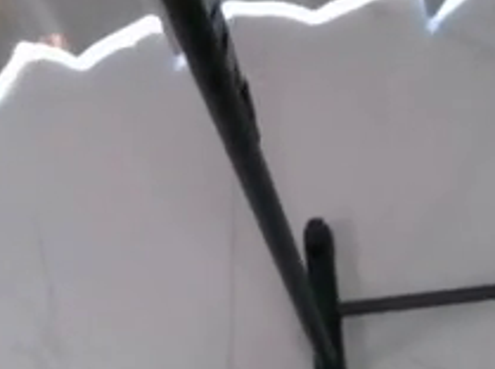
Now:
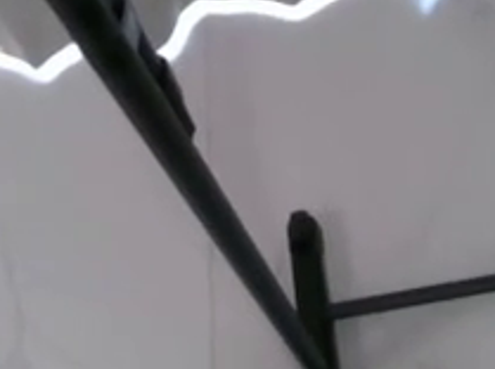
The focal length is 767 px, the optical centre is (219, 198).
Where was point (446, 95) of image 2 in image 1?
[451, 122]
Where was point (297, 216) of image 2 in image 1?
[313, 223]
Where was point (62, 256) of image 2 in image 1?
[93, 244]
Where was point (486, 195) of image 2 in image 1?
[483, 213]
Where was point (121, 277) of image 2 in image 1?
[148, 267]
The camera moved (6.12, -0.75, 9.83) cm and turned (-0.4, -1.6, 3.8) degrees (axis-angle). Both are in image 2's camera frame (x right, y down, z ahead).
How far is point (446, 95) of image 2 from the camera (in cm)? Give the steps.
Same point in image 1: (451, 122)
Lens distortion: small
Without the rotation = (451, 122) rotated by (0.4, 1.6, -3.8) degrees = (469, 100)
Disparity in x = 469 - 446 = 23 px
Pixels from centre = 469 - 219 = 250 px
Depth = (focal length · move right - pixels from centre · move ahead) / disparity = (767 · 6.12 - 250 · 9.83) / 23 = (4694.04 - 2457.5) / 23 = 2236.54 / 23 = 97.2 cm
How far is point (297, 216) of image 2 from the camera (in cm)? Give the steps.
Same point in image 1: (313, 223)
Lens distortion: small
Without the rotation = (313, 223) rotated by (0.4, 1.6, -3.8) degrees = (336, 211)
Disparity in x = 336 - 297 = 39 px
Pixels from centre = 336 - 219 = 117 px
Depth = (focal length · move right - pixels from centre · move ahead) / disparity = (767 · 6.12 - 117 · 9.83) / 39 = (4694.04 - 1150.11) / 39 = 3543.93 / 39 = 90.9 cm
